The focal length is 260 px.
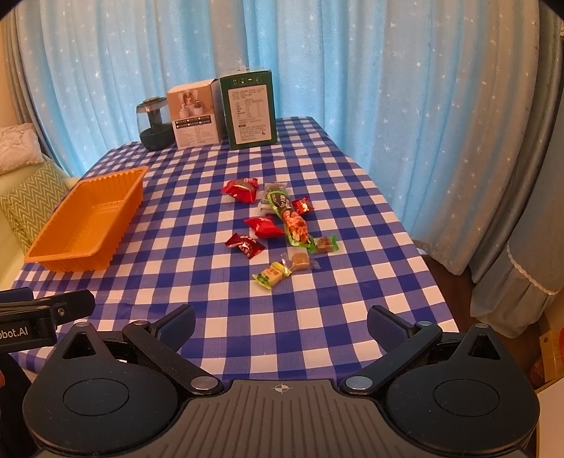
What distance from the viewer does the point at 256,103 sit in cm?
58.9

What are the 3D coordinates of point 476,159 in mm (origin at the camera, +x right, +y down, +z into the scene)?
(840, -363, 864)

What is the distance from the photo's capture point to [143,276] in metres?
0.365

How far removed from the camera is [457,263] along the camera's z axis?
1.171 metres

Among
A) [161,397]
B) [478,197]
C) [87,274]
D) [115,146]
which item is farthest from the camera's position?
[115,146]

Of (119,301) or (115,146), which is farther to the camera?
(115,146)

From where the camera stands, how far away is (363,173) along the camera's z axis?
541 mm

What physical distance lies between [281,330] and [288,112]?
0.820 m

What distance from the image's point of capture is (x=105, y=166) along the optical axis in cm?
71.5

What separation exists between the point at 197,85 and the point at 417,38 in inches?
28.93

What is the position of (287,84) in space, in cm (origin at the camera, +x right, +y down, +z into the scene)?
(2.0, -55.7, 79.9)

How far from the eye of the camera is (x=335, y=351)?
10.48 inches

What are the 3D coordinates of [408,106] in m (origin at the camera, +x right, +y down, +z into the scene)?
(0.455, -0.491, 0.773)

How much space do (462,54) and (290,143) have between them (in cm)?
76.1

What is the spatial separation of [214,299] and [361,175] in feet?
1.297

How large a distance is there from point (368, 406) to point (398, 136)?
1.021 meters

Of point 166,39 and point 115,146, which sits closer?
point 166,39

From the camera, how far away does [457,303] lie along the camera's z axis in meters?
1.115

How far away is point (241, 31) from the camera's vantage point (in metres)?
0.652

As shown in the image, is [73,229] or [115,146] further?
[115,146]

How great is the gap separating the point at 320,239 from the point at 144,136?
26.73 inches

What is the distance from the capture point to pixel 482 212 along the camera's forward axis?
3.089ft

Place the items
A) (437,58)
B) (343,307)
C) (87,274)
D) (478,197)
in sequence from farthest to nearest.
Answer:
(478,197), (437,58), (87,274), (343,307)
